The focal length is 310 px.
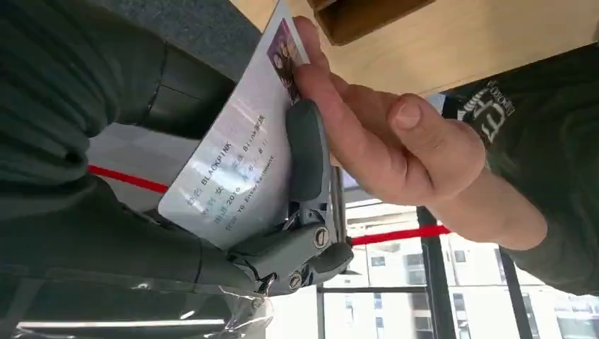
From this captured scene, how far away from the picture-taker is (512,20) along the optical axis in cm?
39.7

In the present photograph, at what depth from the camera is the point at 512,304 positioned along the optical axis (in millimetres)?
2608

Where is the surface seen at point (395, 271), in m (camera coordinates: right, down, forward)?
(1.044, 1.086, 3.312)

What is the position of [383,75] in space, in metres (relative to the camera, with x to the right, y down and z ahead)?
(0.138, -0.157, 0.500)

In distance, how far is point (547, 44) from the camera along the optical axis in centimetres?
44.2

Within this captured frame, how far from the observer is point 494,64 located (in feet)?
1.575

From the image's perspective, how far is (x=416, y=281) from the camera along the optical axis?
315.5 cm

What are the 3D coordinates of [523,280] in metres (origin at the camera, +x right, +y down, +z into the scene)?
(1.991, 0.971, 2.689)

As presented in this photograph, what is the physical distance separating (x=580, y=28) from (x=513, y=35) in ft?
0.276

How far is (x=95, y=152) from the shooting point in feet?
8.226

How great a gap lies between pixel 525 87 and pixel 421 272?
2910mm

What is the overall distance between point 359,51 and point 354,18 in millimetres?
217

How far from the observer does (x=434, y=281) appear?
2.872 m

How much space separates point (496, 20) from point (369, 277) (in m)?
3.392

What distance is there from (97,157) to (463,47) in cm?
291.1

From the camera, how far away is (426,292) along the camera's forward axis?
3036 millimetres

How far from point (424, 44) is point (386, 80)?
0.090 m

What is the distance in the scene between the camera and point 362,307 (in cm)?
337.5
